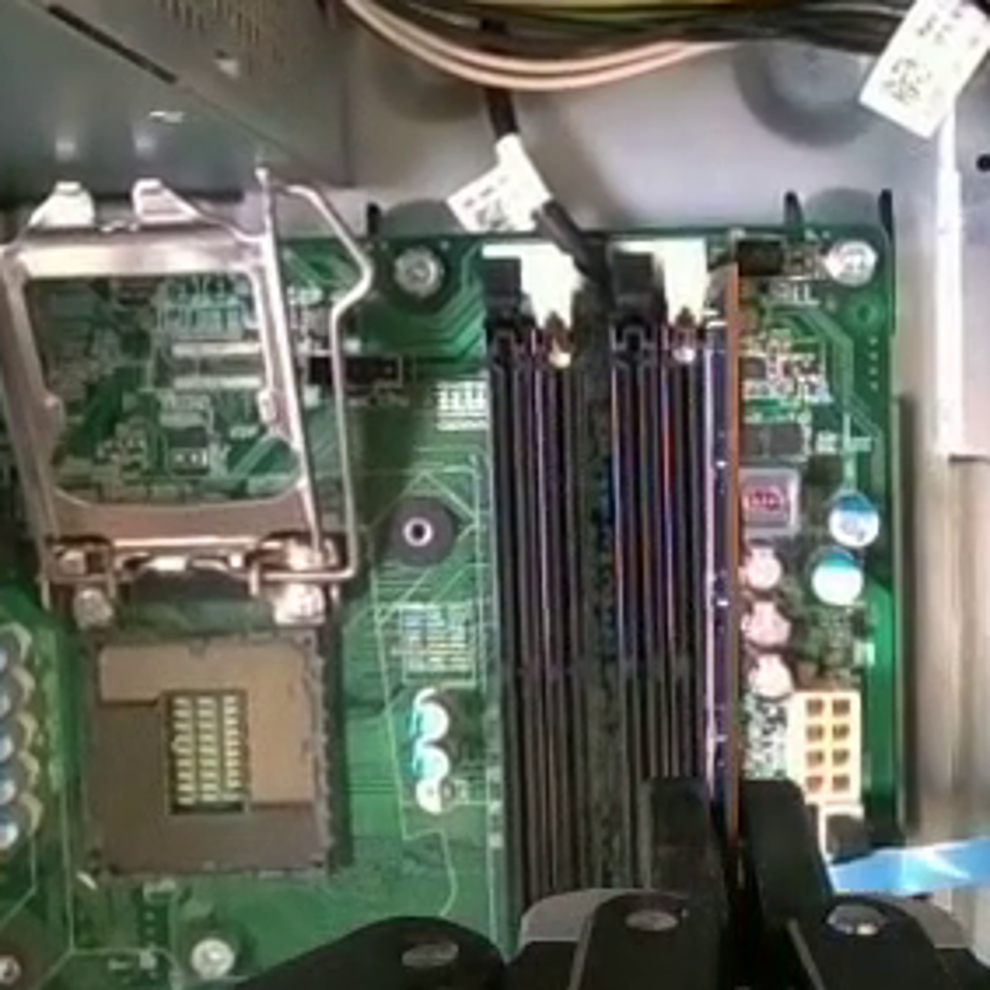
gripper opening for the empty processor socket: 1.6in
